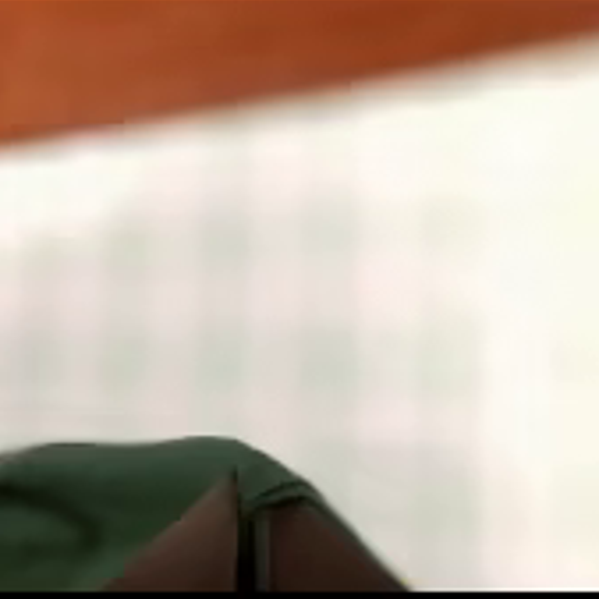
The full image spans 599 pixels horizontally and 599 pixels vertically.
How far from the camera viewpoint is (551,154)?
0.48 metres

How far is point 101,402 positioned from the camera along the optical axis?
0.57 m

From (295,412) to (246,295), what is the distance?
0.09 meters

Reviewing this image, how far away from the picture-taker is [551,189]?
1.571ft

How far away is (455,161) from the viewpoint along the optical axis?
1.637 ft

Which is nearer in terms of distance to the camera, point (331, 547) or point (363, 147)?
point (331, 547)

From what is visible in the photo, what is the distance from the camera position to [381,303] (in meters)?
0.51

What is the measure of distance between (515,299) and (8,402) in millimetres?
370

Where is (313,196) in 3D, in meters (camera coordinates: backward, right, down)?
(-0.533, 0.009, -0.067)

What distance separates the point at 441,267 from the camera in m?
0.50

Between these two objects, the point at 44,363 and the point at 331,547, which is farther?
the point at 44,363

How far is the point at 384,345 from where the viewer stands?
0.51 metres

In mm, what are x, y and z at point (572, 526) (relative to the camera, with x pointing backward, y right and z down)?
(-460, 152, 127)

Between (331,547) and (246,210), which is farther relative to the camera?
(246,210)

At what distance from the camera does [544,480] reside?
47.0 centimetres

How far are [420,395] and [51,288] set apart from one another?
0.937 feet

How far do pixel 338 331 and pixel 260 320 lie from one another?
54 millimetres

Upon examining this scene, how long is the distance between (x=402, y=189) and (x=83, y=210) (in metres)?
0.24

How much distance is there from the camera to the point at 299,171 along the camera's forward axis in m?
0.54

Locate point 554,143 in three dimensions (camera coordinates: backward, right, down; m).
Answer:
(-0.477, 0.144, -0.088)

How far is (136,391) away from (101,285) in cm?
8.4
